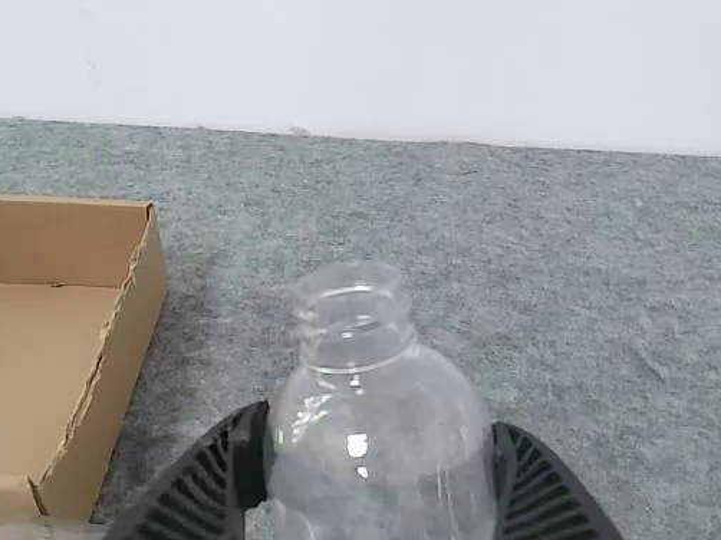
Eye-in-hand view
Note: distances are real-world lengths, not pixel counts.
Distance (the spot at (612, 342), the spot at (654, 408)) ... 4.2 cm
the spot at (0, 236) ↔ the spot at (247, 177) distance ... 15.1 cm
camera proximity the spot at (596, 287) vs the spot at (654, 408) ... the spot at (654, 408)
d(the spot at (197, 237), the spot at (596, 287)) ... 22.7 cm
sensor-to-spot at (0, 236) distance ... 31.9 cm
the spot at (247, 177) distance to camera ... 42.6 cm
range to the spot at (197, 237) ... 37.5 cm
the spot at (499, 62) distance from lens ... 43.9 cm
